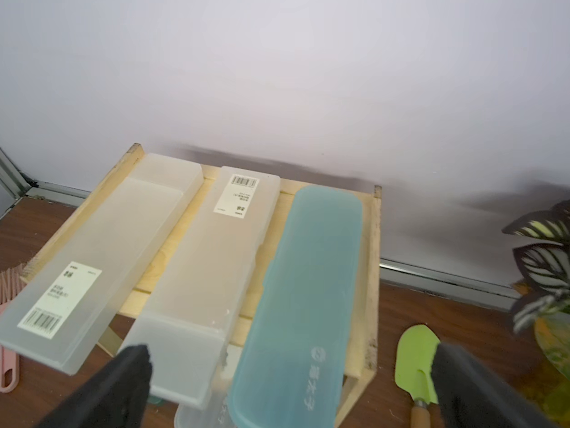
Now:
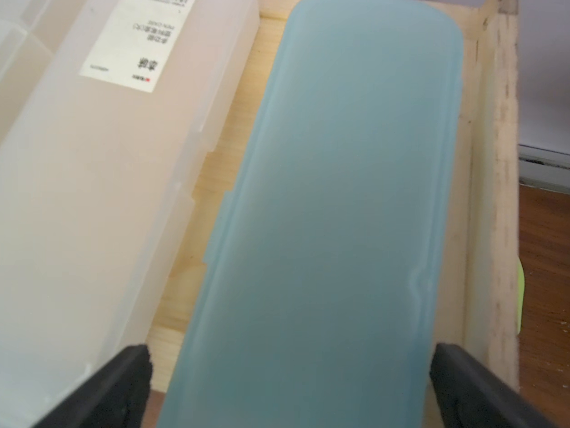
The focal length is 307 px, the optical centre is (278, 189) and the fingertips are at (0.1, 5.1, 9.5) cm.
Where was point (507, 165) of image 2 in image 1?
[375, 256]
